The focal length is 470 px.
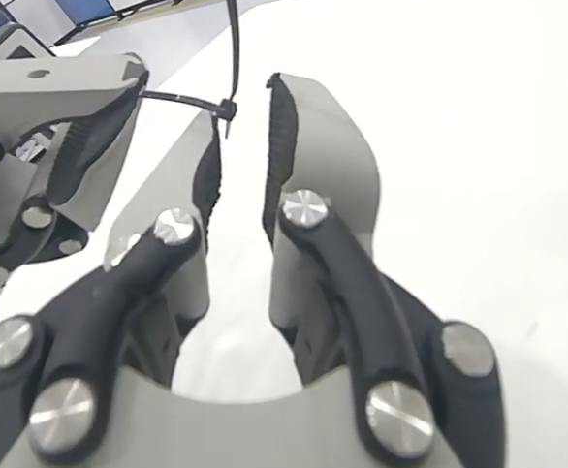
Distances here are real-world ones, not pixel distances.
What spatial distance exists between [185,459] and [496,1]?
0.442 m

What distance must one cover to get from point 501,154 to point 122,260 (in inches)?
10.28

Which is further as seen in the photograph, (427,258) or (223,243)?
(223,243)

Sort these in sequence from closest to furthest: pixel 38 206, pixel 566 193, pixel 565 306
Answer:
pixel 38 206 → pixel 565 306 → pixel 566 193

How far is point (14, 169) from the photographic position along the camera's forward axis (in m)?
0.144

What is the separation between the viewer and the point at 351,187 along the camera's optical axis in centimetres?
9.8

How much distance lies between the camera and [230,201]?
37.0cm

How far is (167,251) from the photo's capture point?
0.269ft

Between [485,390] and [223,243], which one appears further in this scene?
[223,243]

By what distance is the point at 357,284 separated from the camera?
8.1cm

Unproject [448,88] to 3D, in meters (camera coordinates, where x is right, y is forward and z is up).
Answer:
(0.130, 0.333, 0.116)

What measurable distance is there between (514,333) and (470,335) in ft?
0.507

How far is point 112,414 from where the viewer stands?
0.068 metres

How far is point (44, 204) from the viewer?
0.128m

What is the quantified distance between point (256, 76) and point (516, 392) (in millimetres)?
408

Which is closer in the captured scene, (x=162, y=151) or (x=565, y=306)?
(x=565, y=306)

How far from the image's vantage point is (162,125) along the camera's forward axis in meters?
0.533

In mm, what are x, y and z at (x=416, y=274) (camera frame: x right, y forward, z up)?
(71, 254, -16)

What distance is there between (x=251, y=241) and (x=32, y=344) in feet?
0.839

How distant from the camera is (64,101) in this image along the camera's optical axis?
11.3 centimetres

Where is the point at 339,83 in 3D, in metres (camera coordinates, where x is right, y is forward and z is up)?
(0.057, 0.406, 0.149)

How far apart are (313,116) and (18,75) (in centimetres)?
8.9

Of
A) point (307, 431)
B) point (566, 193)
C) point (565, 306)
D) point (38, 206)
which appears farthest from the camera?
point (566, 193)
